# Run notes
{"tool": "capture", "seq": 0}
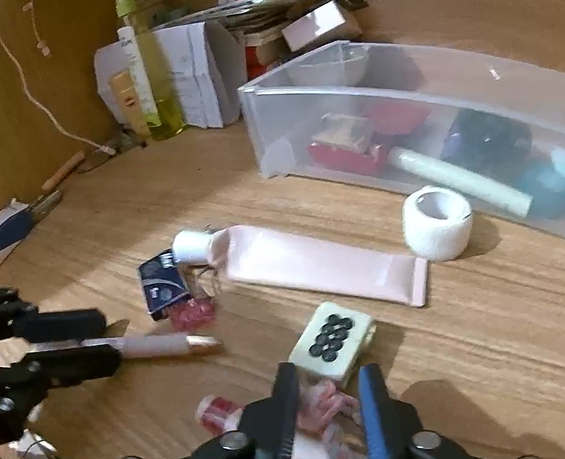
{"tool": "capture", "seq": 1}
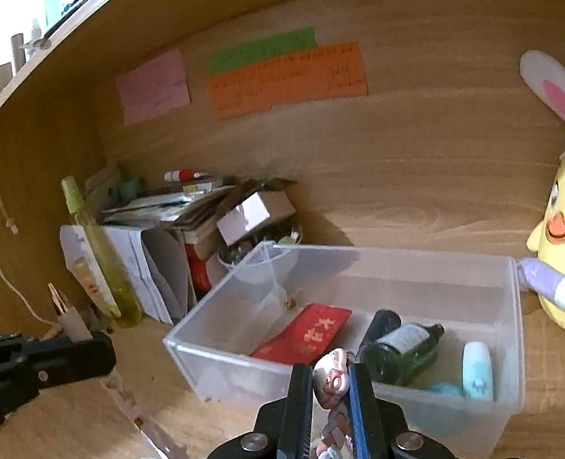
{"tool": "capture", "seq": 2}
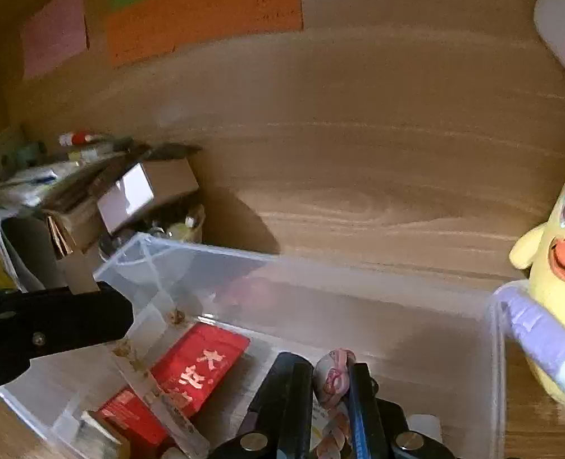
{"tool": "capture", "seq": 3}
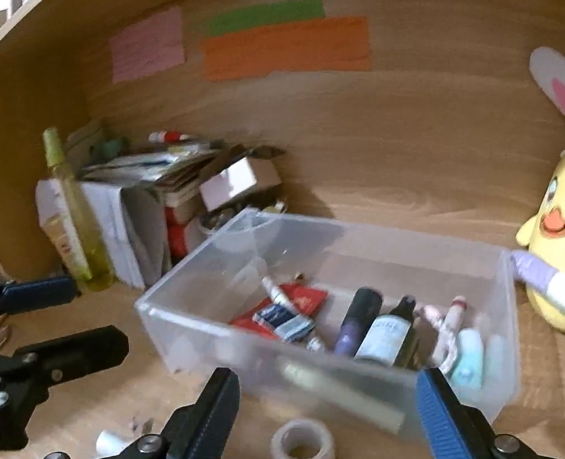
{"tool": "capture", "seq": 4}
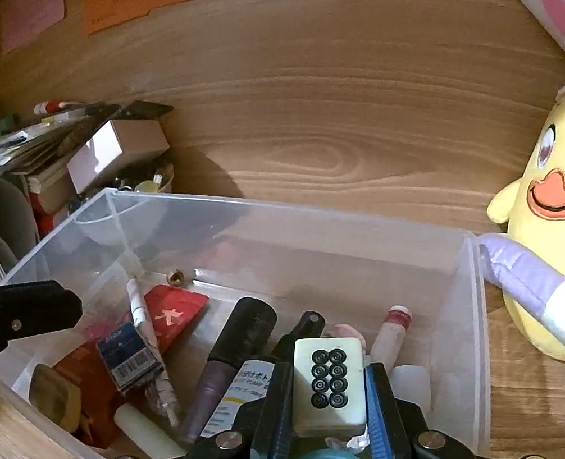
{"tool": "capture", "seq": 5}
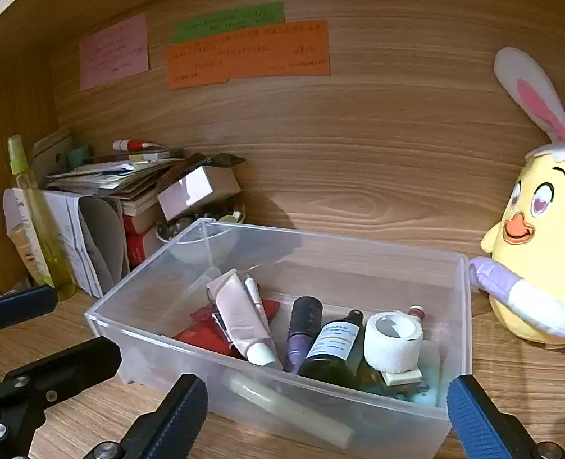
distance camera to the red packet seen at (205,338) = 0.270 m
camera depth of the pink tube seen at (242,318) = 0.279 m
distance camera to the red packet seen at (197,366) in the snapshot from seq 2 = 0.220 m
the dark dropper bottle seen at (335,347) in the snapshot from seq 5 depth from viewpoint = 0.217 m
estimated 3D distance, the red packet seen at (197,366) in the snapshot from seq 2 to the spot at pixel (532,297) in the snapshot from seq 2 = 0.220 m
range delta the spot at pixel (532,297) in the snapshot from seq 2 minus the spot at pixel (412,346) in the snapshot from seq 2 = -0.043 m
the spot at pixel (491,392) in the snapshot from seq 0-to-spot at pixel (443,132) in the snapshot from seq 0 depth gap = 0.066 m
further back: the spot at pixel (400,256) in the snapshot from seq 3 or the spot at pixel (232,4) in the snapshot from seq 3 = the spot at pixel (232,4) in the snapshot from seq 3
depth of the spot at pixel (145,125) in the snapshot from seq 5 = 0.450 m
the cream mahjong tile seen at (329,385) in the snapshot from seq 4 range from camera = 0.106 m
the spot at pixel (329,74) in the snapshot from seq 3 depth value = 0.363 m
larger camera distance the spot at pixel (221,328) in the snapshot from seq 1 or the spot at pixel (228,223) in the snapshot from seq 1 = the spot at pixel (228,223) in the snapshot from seq 1
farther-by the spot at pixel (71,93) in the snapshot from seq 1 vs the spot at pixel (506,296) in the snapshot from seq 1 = 0.253 m
